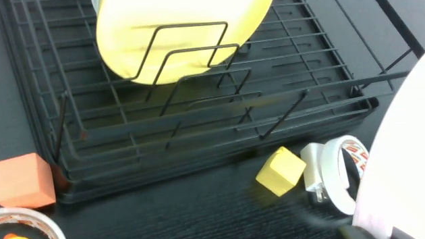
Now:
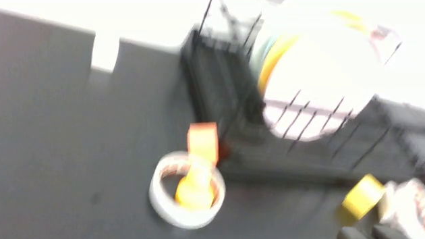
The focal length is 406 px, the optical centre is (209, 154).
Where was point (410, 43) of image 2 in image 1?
out of view
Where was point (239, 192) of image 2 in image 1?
[98, 234]
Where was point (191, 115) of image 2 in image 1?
[12, 111]
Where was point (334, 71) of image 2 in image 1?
[220, 0]
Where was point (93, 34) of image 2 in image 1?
out of view
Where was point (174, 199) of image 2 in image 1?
out of view
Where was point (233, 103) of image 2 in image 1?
[78, 74]
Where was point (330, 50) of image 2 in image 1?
out of view
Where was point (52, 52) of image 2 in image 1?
out of view
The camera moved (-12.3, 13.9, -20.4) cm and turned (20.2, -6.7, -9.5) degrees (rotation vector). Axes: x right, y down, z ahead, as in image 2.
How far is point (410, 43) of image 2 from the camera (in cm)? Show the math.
In image 1: out of view, so can't triangulate
Depth by eye ≈ 88.3 cm
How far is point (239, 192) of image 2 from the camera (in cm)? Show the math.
In image 1: (98, 234)
Lens distortion: small
With the camera's turn undone = (98, 234) rotated by (-20.2, 6.7, 9.5) degrees = (111, 377)
Shift in y = 377 - 192 = 185 px
Pixels from centre = 377 - 154 = 223 px
Depth = (focal length * move down - pixels from centre * move ahead) / shift = (406 * 13.9 - 223 * (-20.4)) / 185 = (5643.4 - (-4549.2)) / 185 = 10192.6 / 185 = 55.1 cm
